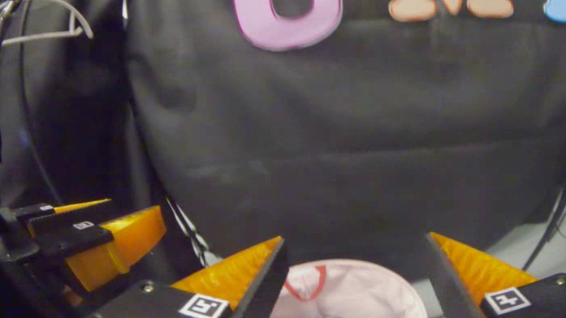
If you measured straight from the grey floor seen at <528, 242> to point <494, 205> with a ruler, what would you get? Roughly 65.1 centimetres in a straight line.
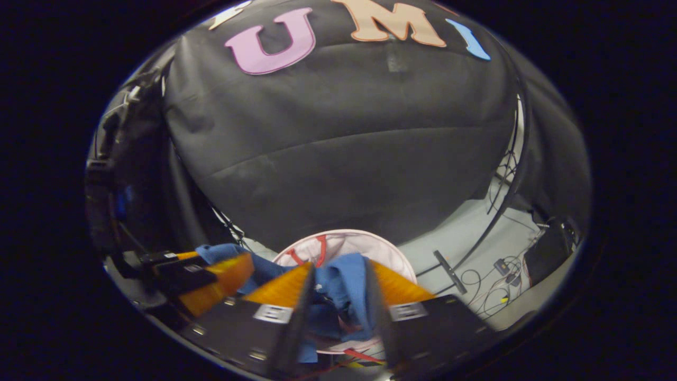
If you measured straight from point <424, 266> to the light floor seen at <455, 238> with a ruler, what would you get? Roughly 32.5 centimetres in a straight line.
